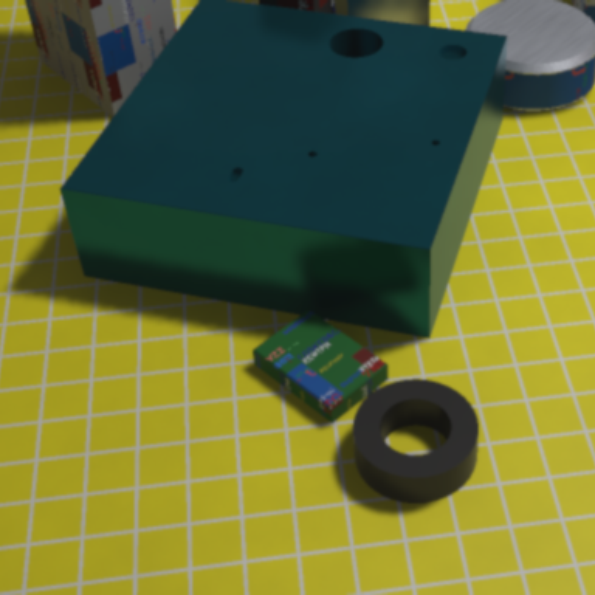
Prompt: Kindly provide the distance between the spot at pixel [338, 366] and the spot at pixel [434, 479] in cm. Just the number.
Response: 8.3

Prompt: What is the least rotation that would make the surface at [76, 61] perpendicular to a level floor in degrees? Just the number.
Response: 0

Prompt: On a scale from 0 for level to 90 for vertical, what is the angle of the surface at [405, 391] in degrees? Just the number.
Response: 1

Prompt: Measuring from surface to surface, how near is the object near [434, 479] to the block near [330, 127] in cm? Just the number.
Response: 4.4

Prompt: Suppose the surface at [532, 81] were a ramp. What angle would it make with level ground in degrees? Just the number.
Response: 89

